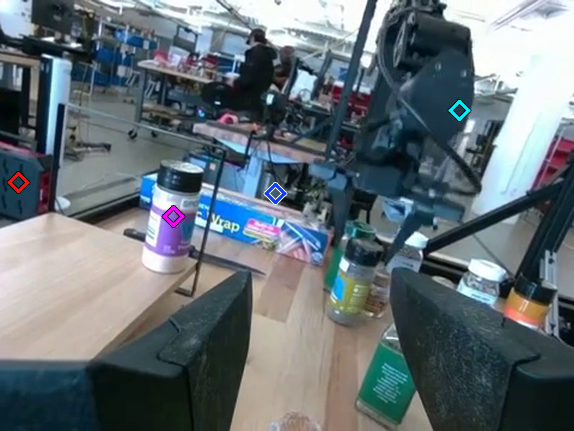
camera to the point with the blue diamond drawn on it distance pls Roughly 285 cm.
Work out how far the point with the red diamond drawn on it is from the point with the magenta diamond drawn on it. My estimate is 214 cm.
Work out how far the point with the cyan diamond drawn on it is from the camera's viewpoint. It's about 35 cm away.
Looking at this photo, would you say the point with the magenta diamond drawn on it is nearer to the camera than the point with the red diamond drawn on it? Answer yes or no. Yes
